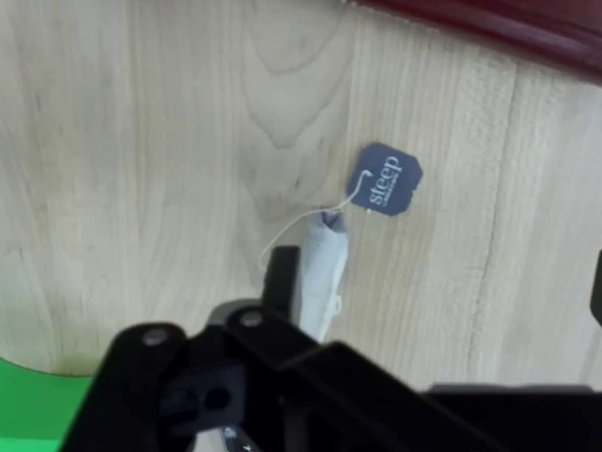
Measure pixel x=196, y=356 to pixel x=7, y=125, straight line. Answer in millimetres. Digits only. 162
Say which is more distant from the camera: pixel x=534, y=404 or pixel x=528, y=75. pixel x=528, y=75
is pixel x=196, y=356 nearer to camera compared to pixel x=7, y=125 Yes.
Give me the difference in range between pixel x=50, y=355 and pixel x=35, y=5, the first being farther. Answer in millimetres. Digits only. 64
I'm checking: pixel x=497, y=70 further than 90 mm from the camera? Yes.
I'm wondering how far pixel x=497, y=70 is from pixel x=35, y=5. Answer in millimetres. Digits only. 174
distance pixel x=50, y=355 and pixel x=528, y=75
Answer in millimetres. Digits only. 248
